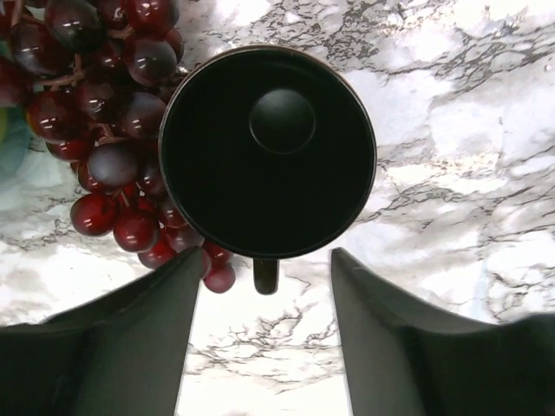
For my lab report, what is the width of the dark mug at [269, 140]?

~6.7 centimetres.

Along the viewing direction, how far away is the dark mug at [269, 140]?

~17.9 centimetres.

